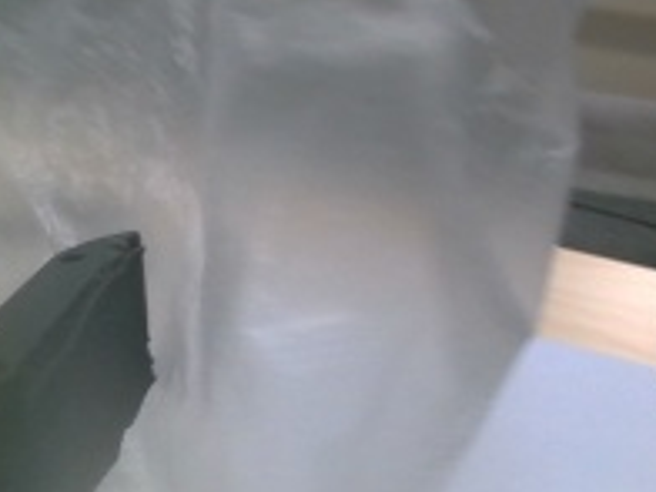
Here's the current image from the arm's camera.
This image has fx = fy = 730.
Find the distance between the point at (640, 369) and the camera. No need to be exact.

14 inches

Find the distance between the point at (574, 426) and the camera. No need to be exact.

13 inches

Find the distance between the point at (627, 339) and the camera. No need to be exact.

16 inches

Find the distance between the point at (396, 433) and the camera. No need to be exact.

13 inches

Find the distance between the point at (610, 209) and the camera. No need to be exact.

63 inches

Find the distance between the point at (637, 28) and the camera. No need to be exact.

54 inches

